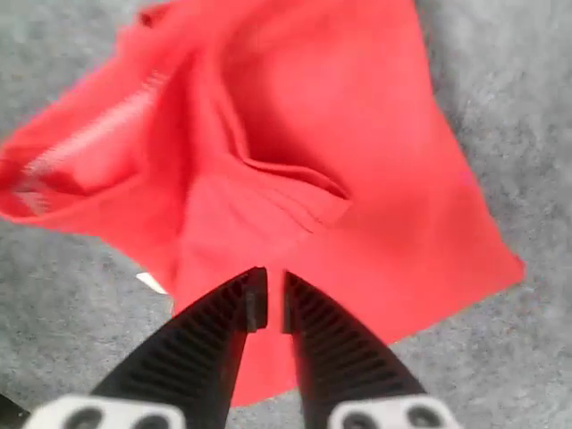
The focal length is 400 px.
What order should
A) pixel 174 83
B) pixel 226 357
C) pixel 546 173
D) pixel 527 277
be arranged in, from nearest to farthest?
pixel 226 357, pixel 174 83, pixel 546 173, pixel 527 277

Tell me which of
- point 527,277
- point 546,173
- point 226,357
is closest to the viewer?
point 226,357

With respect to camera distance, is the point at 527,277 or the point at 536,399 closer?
the point at 527,277

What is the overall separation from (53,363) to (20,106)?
0.15 metres

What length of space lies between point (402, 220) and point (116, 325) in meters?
0.16

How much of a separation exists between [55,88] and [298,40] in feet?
0.33

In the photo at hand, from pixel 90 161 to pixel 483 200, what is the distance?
16.2 cm

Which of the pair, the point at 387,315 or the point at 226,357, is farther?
the point at 387,315

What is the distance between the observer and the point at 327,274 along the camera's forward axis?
197mm

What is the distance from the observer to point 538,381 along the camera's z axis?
227 mm

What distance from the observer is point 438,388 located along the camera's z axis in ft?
0.76

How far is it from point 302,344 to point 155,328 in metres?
0.15

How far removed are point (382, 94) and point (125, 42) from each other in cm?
9.7

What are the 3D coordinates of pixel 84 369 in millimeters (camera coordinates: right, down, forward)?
(-123, 90, 236)

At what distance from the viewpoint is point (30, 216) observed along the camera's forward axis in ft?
0.43

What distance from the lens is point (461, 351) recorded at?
0.720ft

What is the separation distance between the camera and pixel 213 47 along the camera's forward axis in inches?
5.79

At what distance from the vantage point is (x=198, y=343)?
9.5 centimetres

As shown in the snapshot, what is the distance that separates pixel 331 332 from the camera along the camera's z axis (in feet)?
0.33

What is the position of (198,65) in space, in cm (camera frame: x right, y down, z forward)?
(-3.6, -5.6, 15.0)

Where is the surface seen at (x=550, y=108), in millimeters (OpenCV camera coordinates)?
(102, -42, 160)

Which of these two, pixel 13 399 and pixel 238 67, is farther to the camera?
pixel 13 399

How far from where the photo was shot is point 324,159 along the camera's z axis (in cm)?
17.1
